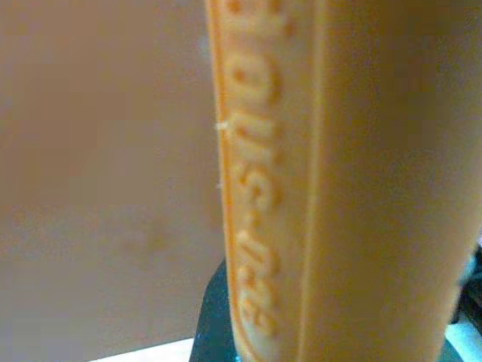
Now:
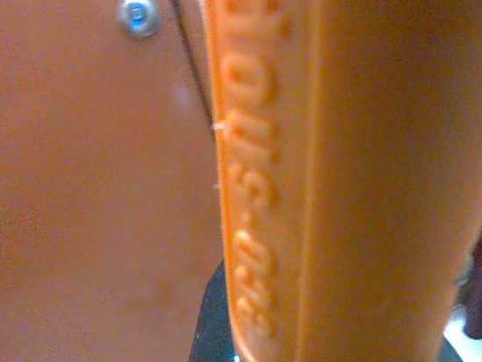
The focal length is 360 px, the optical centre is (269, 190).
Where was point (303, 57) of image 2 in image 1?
moved
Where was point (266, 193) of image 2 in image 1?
moved
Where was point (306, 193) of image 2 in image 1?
moved
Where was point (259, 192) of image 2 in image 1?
moved
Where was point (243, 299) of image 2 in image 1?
on the gripper
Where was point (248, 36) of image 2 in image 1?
moved
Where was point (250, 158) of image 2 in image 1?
moved
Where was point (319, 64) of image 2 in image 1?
moved
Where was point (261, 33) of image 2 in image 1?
moved
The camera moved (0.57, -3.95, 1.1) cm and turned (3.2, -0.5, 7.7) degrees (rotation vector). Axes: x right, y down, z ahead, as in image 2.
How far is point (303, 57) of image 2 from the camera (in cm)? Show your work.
Same point in image 1: it moved, so can't triangulate
Depth ≈ 4.3 cm
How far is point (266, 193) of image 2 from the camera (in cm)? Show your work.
Same point in image 1: it moved, so can't triangulate
Depth ≈ 5.4 cm
